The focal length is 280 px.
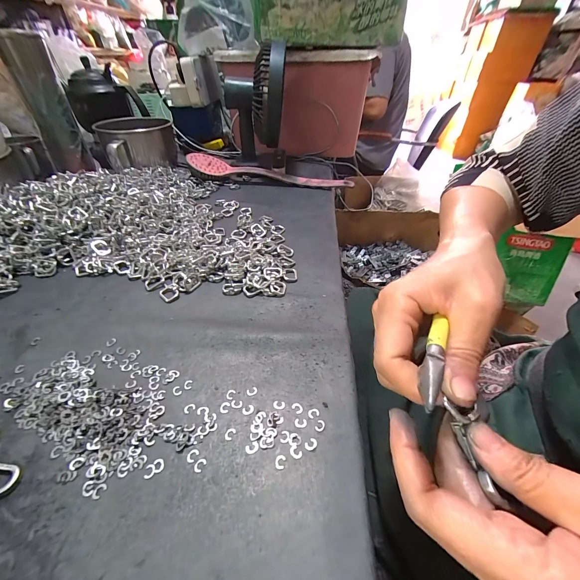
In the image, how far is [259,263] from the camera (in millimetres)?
330

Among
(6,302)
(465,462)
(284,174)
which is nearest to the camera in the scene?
(465,462)

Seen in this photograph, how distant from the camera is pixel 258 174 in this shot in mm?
547

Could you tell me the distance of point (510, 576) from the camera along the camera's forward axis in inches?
3.90

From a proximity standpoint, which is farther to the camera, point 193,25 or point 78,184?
point 193,25

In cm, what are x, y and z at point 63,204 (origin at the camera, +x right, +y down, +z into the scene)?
(-29.9, -11.3, 36.8)

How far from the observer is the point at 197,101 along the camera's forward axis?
619 mm

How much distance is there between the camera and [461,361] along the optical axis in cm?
15.0

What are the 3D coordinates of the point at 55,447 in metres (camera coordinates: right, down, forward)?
(-0.154, 0.103, 0.183)

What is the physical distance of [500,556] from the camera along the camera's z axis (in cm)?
10.3

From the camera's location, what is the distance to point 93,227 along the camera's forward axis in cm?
36.5

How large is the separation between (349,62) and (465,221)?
53.4cm

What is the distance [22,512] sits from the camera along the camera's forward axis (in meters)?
0.16

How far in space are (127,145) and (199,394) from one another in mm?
485

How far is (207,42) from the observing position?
1.899ft

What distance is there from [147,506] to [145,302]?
185mm

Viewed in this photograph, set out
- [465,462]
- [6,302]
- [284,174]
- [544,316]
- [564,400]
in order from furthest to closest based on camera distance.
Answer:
[544,316], [284,174], [6,302], [564,400], [465,462]

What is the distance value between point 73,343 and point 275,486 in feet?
0.70

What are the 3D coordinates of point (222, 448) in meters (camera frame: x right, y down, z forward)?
(-0.044, 0.104, 0.184)

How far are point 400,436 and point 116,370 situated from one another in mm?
216

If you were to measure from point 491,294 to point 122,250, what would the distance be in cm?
38.2

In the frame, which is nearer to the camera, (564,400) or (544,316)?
(564,400)

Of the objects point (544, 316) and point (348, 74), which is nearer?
point (348, 74)
